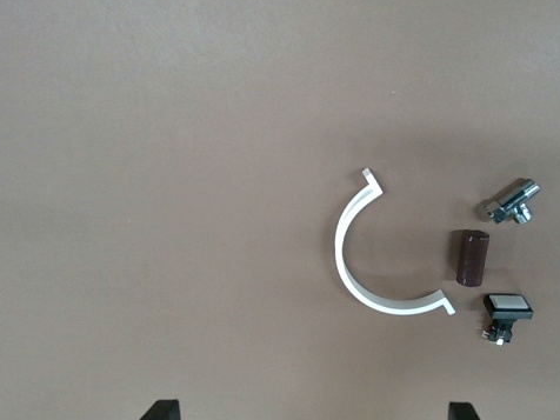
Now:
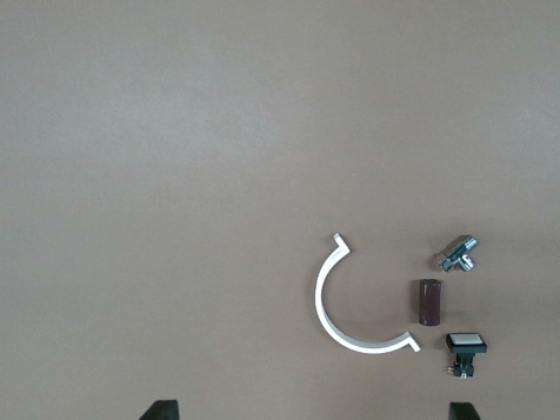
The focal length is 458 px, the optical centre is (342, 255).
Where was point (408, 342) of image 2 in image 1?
[442, 304]
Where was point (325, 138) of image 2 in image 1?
[360, 39]
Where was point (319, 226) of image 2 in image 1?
[344, 157]
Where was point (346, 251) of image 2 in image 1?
[378, 191]
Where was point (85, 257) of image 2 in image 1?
[43, 182]
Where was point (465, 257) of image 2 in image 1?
[522, 206]
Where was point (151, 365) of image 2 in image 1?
[133, 315]
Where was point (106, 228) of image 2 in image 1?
[68, 147]
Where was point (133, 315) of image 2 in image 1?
[109, 257]
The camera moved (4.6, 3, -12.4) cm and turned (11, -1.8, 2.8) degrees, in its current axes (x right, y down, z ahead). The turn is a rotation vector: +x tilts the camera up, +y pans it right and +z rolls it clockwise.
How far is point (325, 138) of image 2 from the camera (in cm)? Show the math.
Match in image 1: (360, 39)
Lens distortion: small
Without the rotation = (360, 39) rotated by (-11, 1.8, -2.8) degrees = (365, 138)
Disparity in x = 365 - 325 = 40 px
Pixels from centre = 365 - 342 = 23 px
Depth = (focal length * move right - pixels from centre * move ahead) / disparity = (458 * 4.6 - 23 * (-12.4)) / 40 = (2106.8 - (-285.2)) / 40 = 2392 / 40 = 59.8 cm
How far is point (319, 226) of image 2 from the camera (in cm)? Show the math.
Match in image 1: (344, 157)
Lens distortion: small
Without the rotation = (344, 157) rotated by (-11, 1.8, -2.8) degrees = (356, 246)
Disparity in x = 356 - 319 = 37 px
Pixels from centre = 356 - 342 = 14 px
Depth = (focal length * move right - pixels from centre * move ahead) / disparity = (458 * 4.6 - 14 * (-12.4)) / 37 = (2106.8 - (-173.6)) / 37 = 2280.4 / 37 = 61.6 cm
